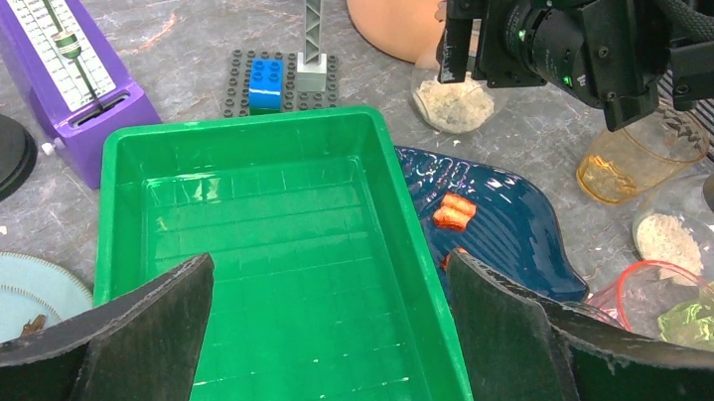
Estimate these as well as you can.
Query: Lateral offset, tool tip to the green tray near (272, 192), in centimeters? Round it. Number only. Count right as positive.
Result: -6
Query: What distance along the pointing axis separates the jaws from the green tray, in centimeters? Round it. Number only.
Result: 20
